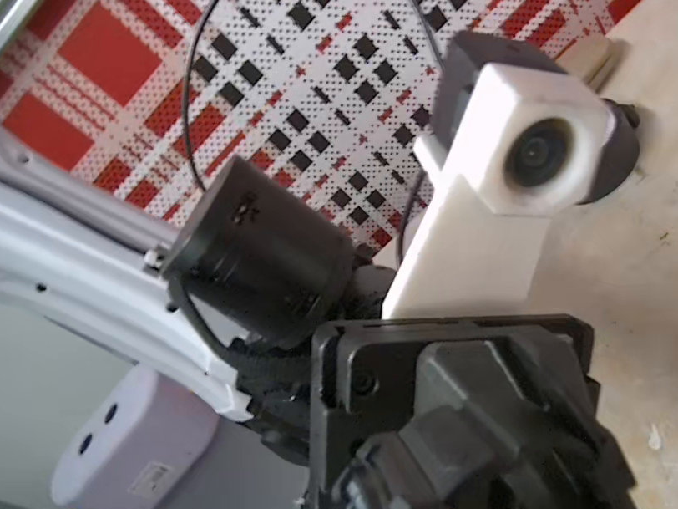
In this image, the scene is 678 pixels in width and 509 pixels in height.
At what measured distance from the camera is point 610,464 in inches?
4.87

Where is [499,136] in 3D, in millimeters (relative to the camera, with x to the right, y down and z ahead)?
(41, -27, 141)

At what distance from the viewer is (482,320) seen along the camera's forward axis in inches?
7.24

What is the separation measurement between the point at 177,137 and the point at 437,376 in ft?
1.877

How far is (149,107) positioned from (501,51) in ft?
1.838

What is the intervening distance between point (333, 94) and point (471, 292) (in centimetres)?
51.8

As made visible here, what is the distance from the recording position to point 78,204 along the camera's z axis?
319mm

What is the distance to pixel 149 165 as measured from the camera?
680 millimetres

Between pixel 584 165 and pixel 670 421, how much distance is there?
0.884 feet

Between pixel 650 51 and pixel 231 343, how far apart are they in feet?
1.675

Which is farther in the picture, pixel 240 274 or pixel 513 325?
pixel 240 274

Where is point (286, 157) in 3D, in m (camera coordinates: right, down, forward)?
(-0.054, -0.103, 0.697)

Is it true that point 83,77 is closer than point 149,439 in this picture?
Yes

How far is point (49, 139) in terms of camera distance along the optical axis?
25.79 inches

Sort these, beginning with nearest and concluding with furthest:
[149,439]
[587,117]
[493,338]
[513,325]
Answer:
[587,117] → [493,338] → [513,325] → [149,439]

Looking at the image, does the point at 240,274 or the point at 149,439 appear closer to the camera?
the point at 240,274

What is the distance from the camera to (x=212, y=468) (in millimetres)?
729

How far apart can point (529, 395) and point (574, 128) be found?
0.067 meters

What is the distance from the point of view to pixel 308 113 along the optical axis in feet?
2.217

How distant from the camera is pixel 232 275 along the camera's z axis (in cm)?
22.5

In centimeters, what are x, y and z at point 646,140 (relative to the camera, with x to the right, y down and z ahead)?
(28.2, -9.7, 48.5)

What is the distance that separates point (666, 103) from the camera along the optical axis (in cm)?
49.3

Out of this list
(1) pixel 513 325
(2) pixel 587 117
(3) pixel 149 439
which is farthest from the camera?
(3) pixel 149 439
